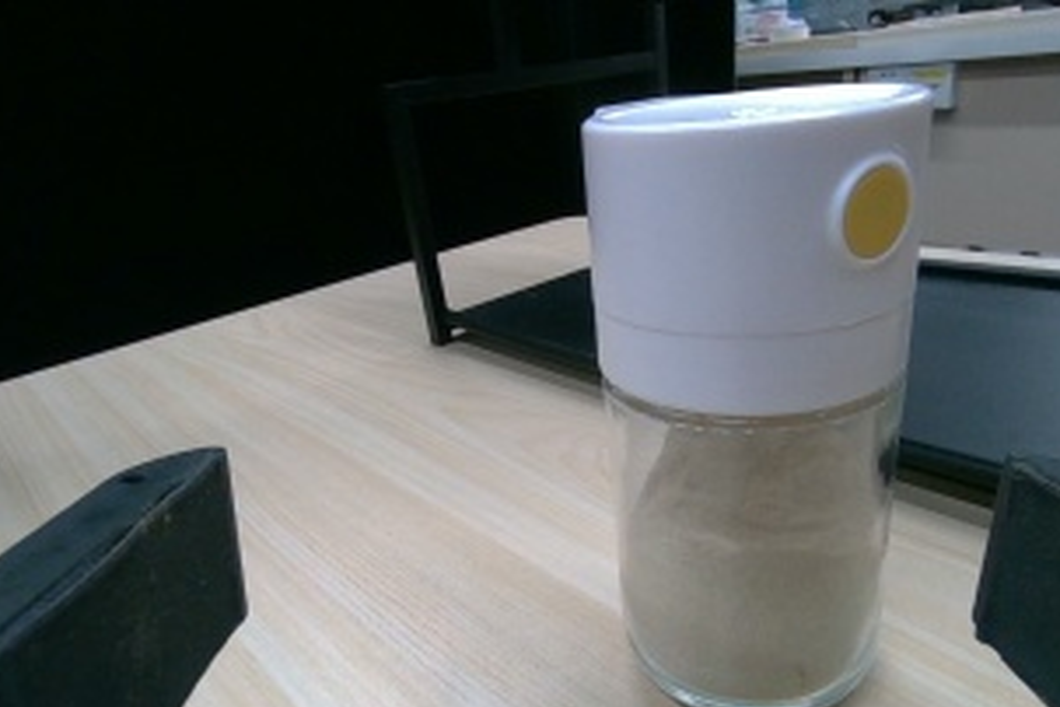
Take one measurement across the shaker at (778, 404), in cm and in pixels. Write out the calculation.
Actual size ≈ 5.4 cm
Opposite edges: (610, 404), (900, 404)
Apparent size = 900 − 610 = 290 px
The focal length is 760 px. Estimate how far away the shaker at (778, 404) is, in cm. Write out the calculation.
Depth = focal length × actual size / apparent size = 760 × 5.4 / 290 = 14.2 cm
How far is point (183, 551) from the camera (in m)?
0.08
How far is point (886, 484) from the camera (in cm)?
15.1
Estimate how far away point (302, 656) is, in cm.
20.5
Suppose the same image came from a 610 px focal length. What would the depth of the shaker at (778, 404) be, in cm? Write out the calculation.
Depth = focal length × actual size / apparent size = 610 × 5.4 / 290 = 11.4 cm
